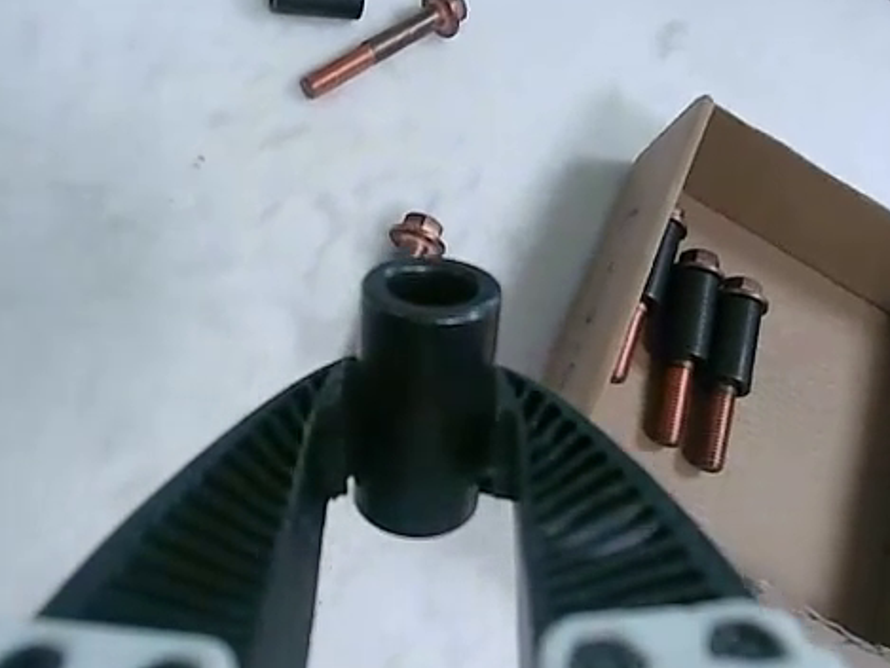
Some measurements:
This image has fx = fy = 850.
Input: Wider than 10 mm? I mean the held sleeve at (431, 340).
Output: yep
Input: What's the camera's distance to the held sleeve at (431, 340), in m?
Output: About 0.116 m.
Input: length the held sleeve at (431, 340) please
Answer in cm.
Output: Around 4.3 cm, longest side.
